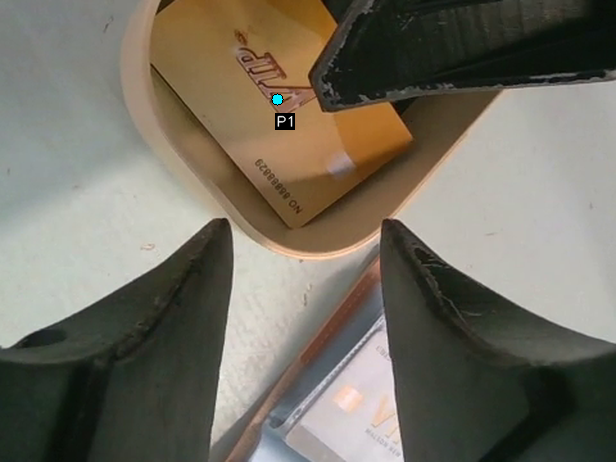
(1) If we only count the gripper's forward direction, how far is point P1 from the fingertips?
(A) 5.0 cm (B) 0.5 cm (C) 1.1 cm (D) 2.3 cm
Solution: A
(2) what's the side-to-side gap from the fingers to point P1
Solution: Left 0.9 cm
